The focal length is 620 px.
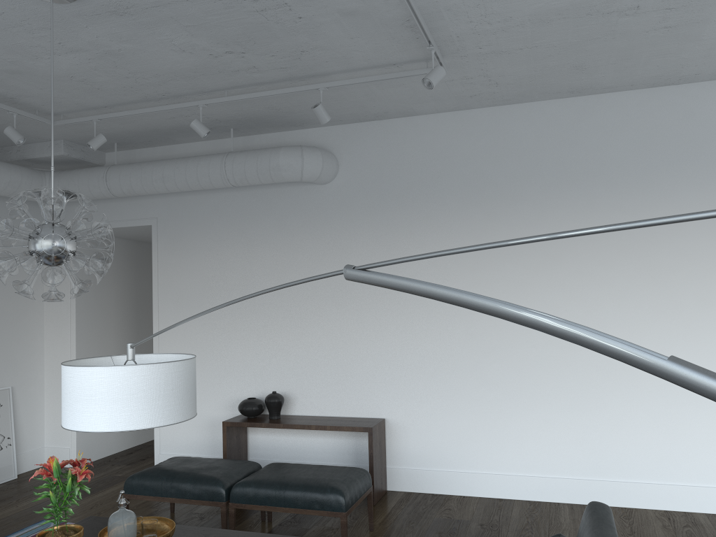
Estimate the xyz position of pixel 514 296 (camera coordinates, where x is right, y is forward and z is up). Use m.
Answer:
(1.28, 5.07, -0.23)

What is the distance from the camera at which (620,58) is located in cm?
419

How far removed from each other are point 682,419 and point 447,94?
9.98ft

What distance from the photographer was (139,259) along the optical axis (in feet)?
24.5

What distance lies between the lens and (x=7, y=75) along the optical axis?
13.8ft

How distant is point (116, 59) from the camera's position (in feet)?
13.0

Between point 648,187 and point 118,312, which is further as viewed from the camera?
point 118,312

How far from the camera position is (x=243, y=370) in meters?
5.81

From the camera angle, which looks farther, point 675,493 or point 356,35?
point 675,493

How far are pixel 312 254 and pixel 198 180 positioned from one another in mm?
1215

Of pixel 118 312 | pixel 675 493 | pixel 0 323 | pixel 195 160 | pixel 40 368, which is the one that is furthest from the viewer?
pixel 118 312

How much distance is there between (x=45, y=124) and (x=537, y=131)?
4.17 metres

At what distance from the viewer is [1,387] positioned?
237 inches

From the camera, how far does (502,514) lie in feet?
15.3

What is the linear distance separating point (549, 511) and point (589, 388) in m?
0.99

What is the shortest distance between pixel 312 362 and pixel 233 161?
6.28 feet

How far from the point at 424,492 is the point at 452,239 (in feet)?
7.05

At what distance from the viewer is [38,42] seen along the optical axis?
3683mm

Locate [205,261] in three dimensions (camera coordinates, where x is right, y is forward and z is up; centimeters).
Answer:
(-147, 598, 7)

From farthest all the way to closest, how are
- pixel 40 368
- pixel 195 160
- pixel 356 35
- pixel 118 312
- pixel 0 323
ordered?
pixel 118 312, pixel 40 368, pixel 0 323, pixel 195 160, pixel 356 35

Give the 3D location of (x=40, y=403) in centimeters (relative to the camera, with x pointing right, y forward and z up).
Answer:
(-331, 646, -141)

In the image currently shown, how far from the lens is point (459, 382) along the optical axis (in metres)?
5.19

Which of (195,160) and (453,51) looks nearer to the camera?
(453,51)
